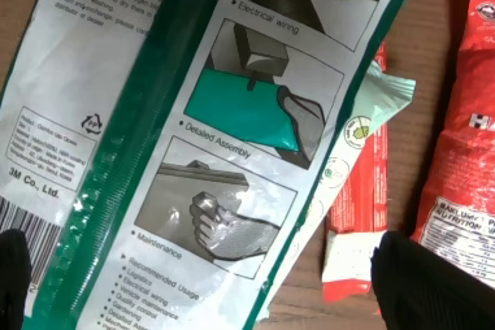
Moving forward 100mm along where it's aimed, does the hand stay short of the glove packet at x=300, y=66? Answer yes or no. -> No
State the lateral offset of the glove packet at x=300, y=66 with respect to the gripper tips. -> 1.5in to the right
